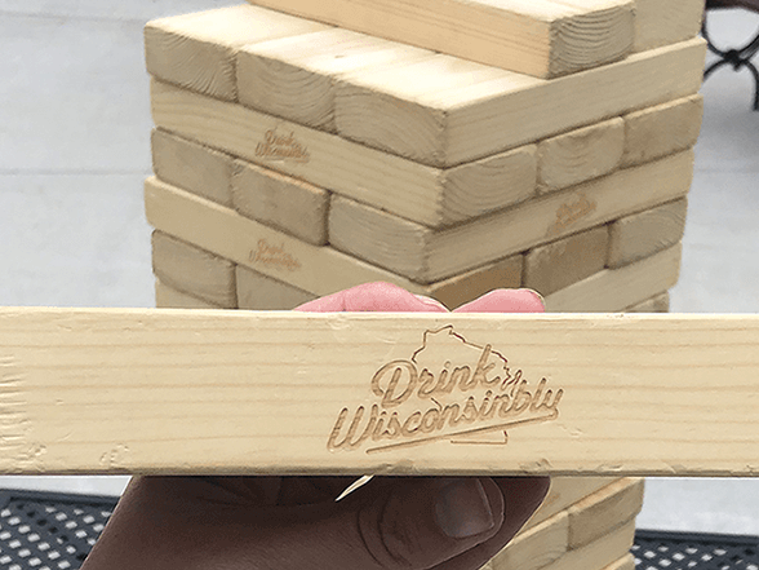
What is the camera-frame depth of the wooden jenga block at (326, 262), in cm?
59.8
